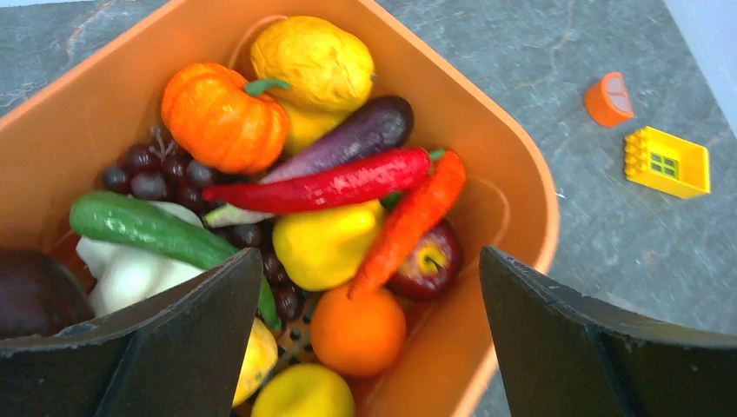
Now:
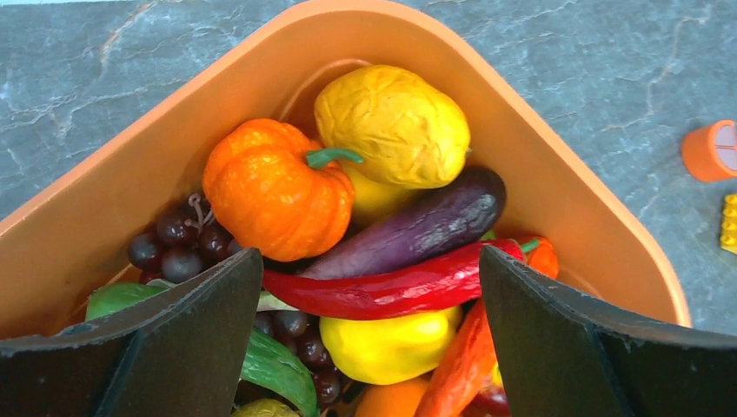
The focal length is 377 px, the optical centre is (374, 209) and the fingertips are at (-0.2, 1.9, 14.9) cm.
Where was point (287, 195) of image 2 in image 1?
[228, 106]
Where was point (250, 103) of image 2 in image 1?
[198, 52]
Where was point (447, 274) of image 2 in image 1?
[367, 169]
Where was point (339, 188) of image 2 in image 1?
[272, 108]
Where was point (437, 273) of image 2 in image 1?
[359, 169]
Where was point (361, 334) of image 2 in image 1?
[305, 235]
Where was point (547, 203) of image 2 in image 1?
[452, 123]
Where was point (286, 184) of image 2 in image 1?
[226, 99]
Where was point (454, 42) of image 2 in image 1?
out of view
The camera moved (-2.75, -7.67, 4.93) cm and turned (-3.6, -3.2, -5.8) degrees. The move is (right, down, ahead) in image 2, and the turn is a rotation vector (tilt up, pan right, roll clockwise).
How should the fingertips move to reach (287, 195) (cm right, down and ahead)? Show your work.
In image 1: (228, 106)
Lens distortion: small
Without the rotation = (228, 106) rotated by (3.6, 3.2, 5.8) degrees = (261, 69)
Shift in y = 69 − 195 = -126 px
Pixels from centre = 69 − 209 = -140 px
Depth = (focal length × move down − pixels from centre × move ahead) / shift = (377 × (-7.67) − (-140) × 4.93) / (-126) = (-2891.59 − (-690.2)) / (-126) = -2201.39 / (-126) = 17.5 cm
Right of the camera = (x − centre x) × depth / focal length = (287 − 374) × 17.5 / 377 = -4.0 cm
Down from the camera = (y − centre y) × depth / focal length = (195 − 209) × 17.5 / 377 = -0.6 cm
Offset = (right, down, depth) − fingertips = (-4.0, -0.6, 17.5) − (-0.2, 1.9, 14.9) = (-3.8, -2.5, 2.6) cm
Between the fingers? no
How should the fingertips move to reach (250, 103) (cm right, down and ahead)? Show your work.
In image 1: (198, 52)
Lens distortion: small
Without the rotation = (198, 52) rotated by (3.6, 3.2, 5.8) degrees = (236, 11)
Shift in y = 11 − 103 = -92 px
Pixels from centre = 11 − 209 = -198 px
Depth = (focal length × move down − pixels from centre × move ahead) / shift = (377 × (-7.67) − (-198) × 4.93) / (-92) = (-2891.59 − (-976.14)) / (-92) = -1915.45 / (-92) = 20.8 cm
Right of the camera = (x − centre x) × depth / focal length = (250 − 374) × 20.8 / 377 = -6.8 cm
Down from the camera = (y − centre y) × depth / focal length = (103 − 209) × 20.8 / 377 = -5.8 cm
Offset = (right, down, depth) − fingertips = (-6.8, -5.8, 20.8) − (-0.2, 1.9, 14.9) = (-6.6, -7.7, 5.9) cm
Between the fingers? no
